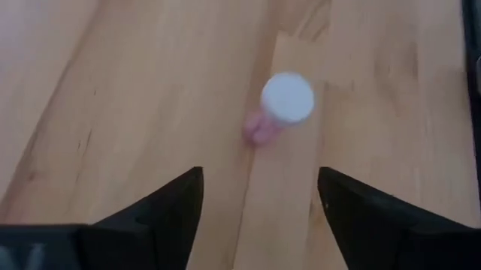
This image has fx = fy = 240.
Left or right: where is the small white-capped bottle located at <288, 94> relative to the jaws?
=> Right.
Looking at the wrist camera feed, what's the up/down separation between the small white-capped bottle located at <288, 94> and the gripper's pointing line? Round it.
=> Up by 0.03 m.
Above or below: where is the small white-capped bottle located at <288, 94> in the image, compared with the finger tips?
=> Above.
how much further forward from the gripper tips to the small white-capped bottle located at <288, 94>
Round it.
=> 0.03 m.
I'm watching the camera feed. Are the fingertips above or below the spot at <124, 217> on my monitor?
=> Above.
